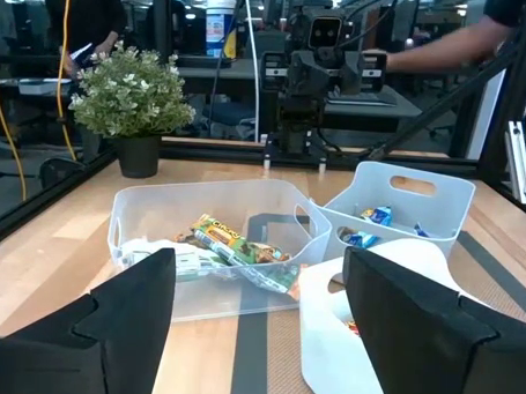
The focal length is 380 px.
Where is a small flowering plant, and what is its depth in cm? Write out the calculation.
Position in the image: (128, 105)
Edge pixels: (80, 81), (192, 108)
Span in pixels = sqrt((192 - 80)**2 + (108 - 81)**2) = 115 px
Actual span ~ 19.1 cm
Distance from the camera = focal length * actual span / span in pixels = 380 * 19.1 / 115 = 63.1 cm
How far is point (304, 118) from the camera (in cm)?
71.9
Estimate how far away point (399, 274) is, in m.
0.083
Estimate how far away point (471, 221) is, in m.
0.544
